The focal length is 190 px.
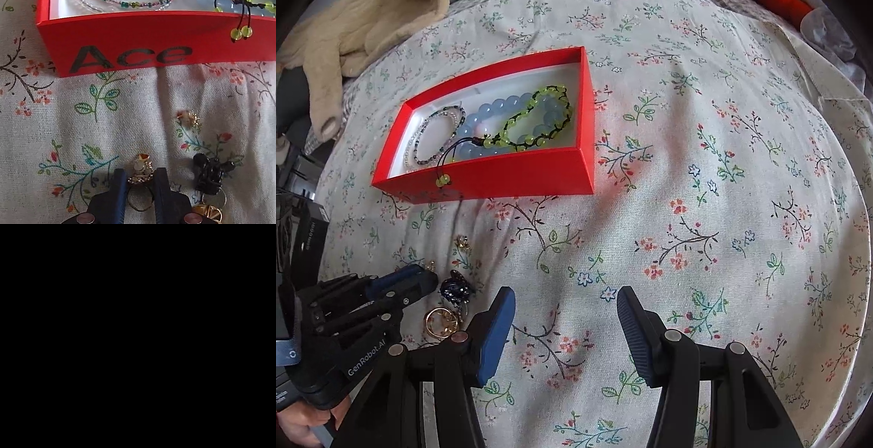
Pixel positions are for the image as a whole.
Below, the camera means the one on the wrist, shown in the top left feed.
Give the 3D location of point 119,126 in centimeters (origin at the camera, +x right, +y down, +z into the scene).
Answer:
(-1.0, 0.8, 12.8)

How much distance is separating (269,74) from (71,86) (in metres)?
0.143

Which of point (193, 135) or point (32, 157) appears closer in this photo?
point (32, 157)

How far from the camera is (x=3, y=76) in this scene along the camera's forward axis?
11.8cm

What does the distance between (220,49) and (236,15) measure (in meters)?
0.036

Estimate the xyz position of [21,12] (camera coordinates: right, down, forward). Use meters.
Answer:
(-0.083, -0.070, 0.131)

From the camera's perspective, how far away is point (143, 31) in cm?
9.7

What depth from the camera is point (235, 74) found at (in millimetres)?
144

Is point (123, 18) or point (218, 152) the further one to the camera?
point (218, 152)

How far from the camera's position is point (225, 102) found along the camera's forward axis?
13.9 centimetres

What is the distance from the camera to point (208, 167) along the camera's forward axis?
12.2 cm

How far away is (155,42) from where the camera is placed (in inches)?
4.28

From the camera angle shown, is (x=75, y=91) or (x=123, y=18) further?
(x=75, y=91)

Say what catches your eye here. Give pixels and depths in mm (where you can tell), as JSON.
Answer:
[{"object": "red box", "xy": [173, 43], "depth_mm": 111}, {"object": "small gold ring", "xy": [141, 177]}, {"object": "black flower-shaped ring", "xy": [211, 172]}]

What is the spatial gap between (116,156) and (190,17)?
82 mm

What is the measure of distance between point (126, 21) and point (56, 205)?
0.327 ft

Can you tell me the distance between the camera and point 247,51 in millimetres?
132

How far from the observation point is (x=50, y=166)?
11.5cm
